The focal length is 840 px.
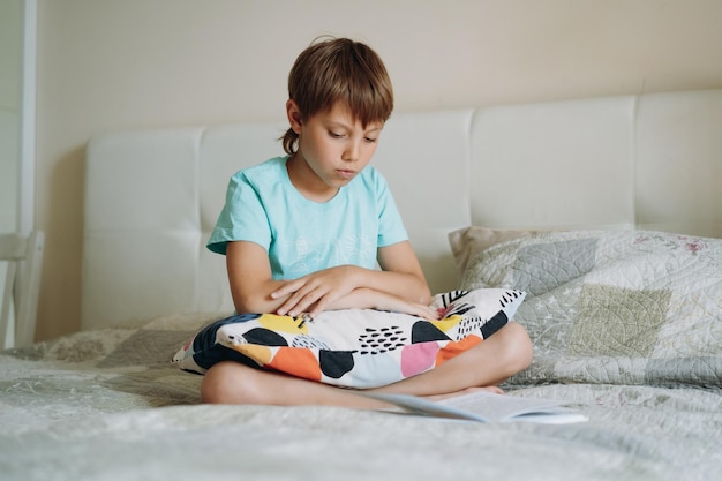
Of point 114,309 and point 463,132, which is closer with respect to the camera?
point 463,132

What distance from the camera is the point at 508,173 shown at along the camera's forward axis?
2014 mm

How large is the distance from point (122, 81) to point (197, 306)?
80 centimetres

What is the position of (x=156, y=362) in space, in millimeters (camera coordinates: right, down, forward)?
(-438, 262, 1801)

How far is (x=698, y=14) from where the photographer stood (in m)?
1.97

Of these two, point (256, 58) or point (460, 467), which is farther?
point (256, 58)

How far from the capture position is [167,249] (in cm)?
237

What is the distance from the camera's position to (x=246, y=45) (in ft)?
8.08

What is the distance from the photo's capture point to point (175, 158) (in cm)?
237

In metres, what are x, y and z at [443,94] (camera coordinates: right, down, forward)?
(0.22, -0.39, 2.23)

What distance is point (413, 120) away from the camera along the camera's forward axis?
6.99ft

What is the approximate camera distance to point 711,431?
3.35 ft

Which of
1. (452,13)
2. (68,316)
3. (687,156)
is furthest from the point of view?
(68,316)

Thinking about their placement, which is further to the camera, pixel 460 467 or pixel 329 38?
pixel 329 38

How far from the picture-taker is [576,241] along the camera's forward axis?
64.4 inches

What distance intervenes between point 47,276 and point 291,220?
1.52 meters

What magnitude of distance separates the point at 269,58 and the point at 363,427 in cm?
173

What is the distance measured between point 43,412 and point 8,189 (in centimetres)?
163

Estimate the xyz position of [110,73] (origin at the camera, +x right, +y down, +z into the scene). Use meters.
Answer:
(-0.79, -0.52, 2.64)

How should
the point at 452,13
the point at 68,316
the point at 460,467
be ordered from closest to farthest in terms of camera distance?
the point at 460,467 < the point at 452,13 < the point at 68,316

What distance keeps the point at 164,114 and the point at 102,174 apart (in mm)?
271

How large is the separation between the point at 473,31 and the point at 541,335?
0.98 m

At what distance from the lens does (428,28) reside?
2.23 meters
